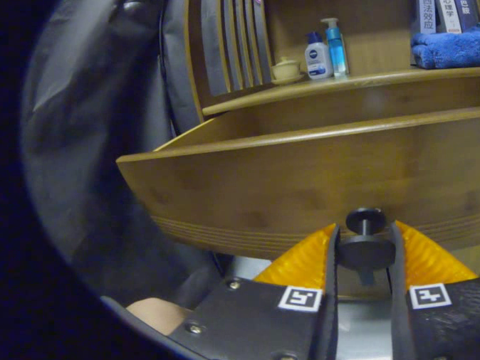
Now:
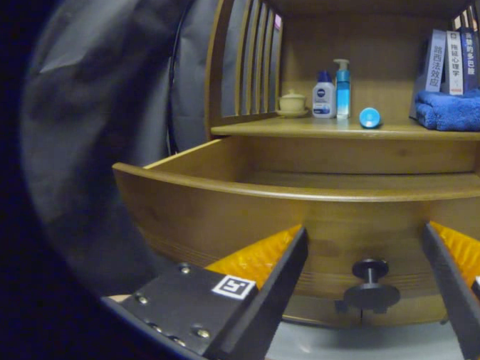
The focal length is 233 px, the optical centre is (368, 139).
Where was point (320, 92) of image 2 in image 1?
[312, 53]
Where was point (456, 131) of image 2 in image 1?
[457, 68]
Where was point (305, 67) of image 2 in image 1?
[294, 35]
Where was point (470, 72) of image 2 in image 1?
[465, 11]
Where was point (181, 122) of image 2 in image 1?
[183, 112]
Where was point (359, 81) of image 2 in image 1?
[352, 37]
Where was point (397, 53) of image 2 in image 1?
[386, 5]
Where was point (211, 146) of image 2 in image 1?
[204, 125]
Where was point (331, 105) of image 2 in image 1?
[326, 64]
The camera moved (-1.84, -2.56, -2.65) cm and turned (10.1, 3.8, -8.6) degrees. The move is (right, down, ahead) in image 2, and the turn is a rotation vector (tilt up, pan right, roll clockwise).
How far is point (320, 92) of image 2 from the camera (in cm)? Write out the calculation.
Same point in image 1: (312, 53)
Lens distortion: too large to triangulate
Depth ≈ 59.1 cm
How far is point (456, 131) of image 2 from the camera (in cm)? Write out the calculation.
Same point in image 1: (457, 68)
Lens distortion: too large to triangulate
Depth ≈ 33.7 cm
